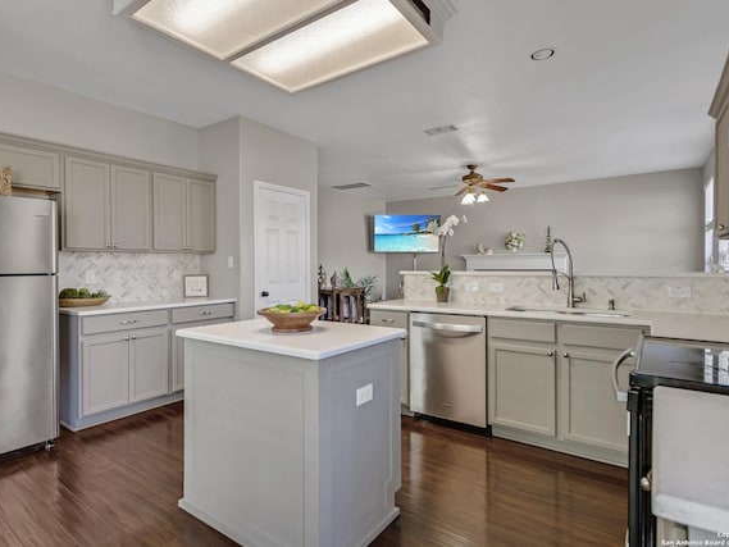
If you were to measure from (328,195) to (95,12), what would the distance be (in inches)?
214

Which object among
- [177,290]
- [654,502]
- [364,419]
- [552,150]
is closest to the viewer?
[654,502]

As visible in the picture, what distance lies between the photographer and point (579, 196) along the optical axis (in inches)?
282

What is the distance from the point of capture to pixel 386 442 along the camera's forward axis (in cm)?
199

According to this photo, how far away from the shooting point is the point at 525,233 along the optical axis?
7673 millimetres

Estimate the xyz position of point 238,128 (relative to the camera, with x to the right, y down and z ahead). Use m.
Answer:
(-1.21, -1.39, 3.97)

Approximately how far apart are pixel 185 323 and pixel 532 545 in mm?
3134

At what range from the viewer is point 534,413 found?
9.41 ft

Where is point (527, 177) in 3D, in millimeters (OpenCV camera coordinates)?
(2676, -1582, 6843)

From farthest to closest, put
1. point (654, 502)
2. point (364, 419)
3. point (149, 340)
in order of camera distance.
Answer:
point (149, 340), point (364, 419), point (654, 502)

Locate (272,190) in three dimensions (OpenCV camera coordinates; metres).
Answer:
(-0.96, -0.86, 4.27)

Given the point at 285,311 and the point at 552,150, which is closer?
the point at 285,311

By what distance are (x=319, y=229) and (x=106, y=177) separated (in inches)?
167

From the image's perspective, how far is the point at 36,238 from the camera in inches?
108

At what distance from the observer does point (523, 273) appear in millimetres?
3341

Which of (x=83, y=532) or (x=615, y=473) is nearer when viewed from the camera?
(x=83, y=532)

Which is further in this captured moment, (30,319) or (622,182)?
(622,182)

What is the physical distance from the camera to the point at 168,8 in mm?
2103

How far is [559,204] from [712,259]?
2464 millimetres

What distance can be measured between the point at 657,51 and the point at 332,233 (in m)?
5.71

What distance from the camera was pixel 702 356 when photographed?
1.54 m

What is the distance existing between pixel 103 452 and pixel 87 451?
12cm

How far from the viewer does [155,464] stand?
261 cm
